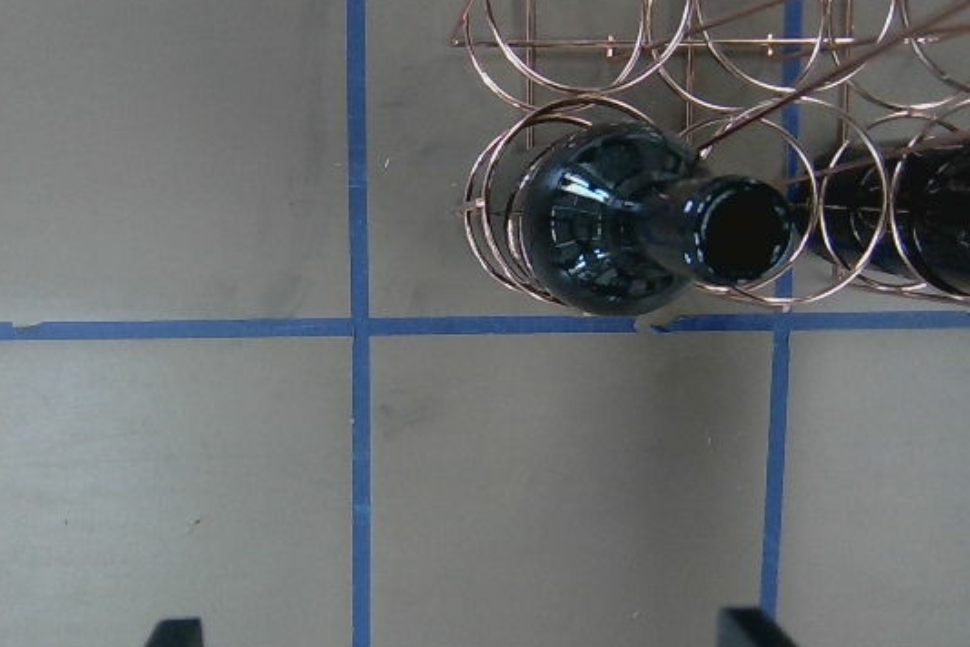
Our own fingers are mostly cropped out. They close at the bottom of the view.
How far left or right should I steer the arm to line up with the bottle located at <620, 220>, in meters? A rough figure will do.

Something like 0.06 meters right.

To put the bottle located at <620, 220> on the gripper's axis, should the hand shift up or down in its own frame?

The gripper should go up.

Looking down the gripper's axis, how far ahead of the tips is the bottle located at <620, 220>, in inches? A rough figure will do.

5 inches.

